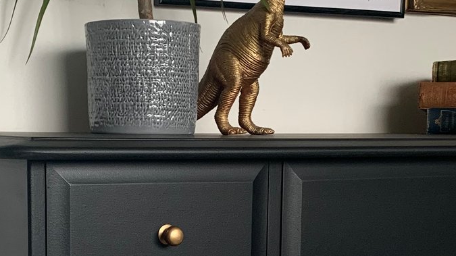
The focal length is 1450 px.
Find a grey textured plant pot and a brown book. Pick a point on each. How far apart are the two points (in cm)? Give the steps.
Grey textured plant pot: pixel (142, 76), depth ≈ 181.6 cm
Brown book: pixel (454, 94), depth ≈ 215.5 cm
Offset in the image plane ≈ 45.4 cm
Depth offset = 215.5 − 181.6 = 33.9 cm
Total distance = √(offset in the image plane² + depth offset²) = √(45.4² + 33.9²) = 56.7 cm
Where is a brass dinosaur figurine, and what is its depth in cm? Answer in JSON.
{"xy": [249, 46], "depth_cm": 190.6}
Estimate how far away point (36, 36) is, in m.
1.977
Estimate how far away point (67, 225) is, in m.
1.544
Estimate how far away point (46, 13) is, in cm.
199.5
